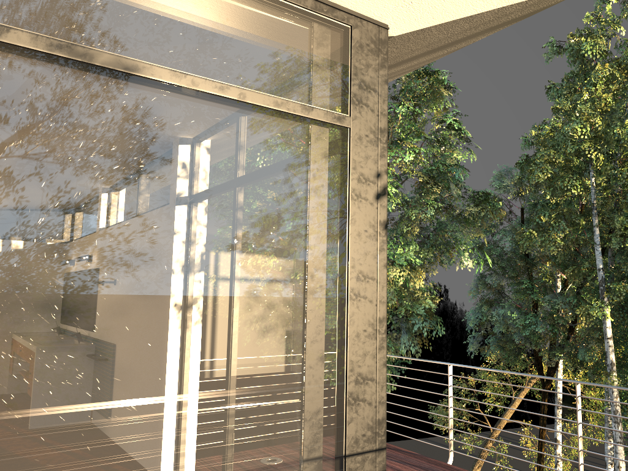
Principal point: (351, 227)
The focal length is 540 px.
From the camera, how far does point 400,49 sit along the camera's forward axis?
2766 millimetres

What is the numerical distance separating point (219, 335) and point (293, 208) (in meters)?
0.54

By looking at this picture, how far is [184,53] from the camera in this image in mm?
1840

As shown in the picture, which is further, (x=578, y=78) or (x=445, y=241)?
(x=578, y=78)

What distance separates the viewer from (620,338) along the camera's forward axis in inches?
525

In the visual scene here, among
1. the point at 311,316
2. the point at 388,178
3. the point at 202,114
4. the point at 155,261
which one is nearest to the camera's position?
the point at 155,261

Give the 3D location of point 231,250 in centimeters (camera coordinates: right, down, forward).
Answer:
(-42, 8, 188)

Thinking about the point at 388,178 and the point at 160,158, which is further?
the point at 388,178

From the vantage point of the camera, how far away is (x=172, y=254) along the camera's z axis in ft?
5.74

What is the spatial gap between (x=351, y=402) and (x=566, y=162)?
41.4 ft

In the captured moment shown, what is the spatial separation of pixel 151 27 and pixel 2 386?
1162 mm

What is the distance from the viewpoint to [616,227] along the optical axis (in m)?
14.5

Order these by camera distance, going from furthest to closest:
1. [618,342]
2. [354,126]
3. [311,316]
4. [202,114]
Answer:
[618,342]
[354,126]
[311,316]
[202,114]

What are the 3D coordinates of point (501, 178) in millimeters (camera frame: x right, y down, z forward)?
(4473, -1467, 16156)

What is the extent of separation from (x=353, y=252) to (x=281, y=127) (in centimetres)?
57

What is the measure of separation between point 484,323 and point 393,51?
15.1 m

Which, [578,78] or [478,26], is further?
[578,78]

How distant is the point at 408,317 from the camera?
9.02m

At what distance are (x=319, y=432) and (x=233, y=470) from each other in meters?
0.35

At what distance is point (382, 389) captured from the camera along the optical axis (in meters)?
2.21

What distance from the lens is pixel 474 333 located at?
17.9 meters

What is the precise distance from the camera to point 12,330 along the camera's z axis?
147cm

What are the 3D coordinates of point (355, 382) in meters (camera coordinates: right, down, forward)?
(0.01, 0.61, 2.13)
